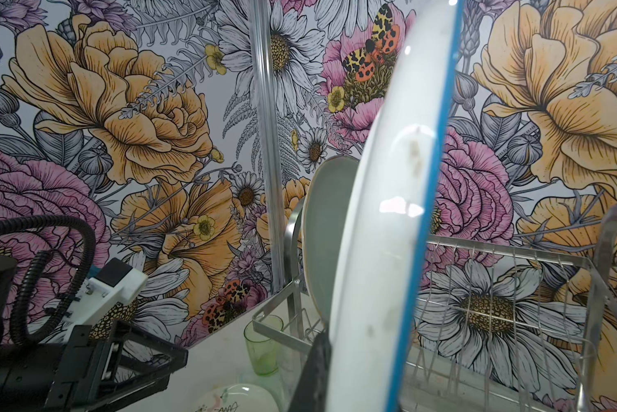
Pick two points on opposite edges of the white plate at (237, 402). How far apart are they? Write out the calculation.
Real size ≈ 14.7 cm
Opposite edges: (197, 402), (276, 402)
Apparent size = 276 - 197 = 79 px
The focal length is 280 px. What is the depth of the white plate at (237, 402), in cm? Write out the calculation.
Depth = focal length × real size / apparent size = 280 × 14.7 / 79 = 52.1 cm
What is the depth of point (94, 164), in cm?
55.6
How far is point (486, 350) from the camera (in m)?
0.581
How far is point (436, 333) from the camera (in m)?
0.649
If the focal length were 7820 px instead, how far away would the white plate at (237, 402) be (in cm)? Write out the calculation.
Depth = focal length × real size / apparent size = 7820 × 14.7 / 79 = 1455.1 cm
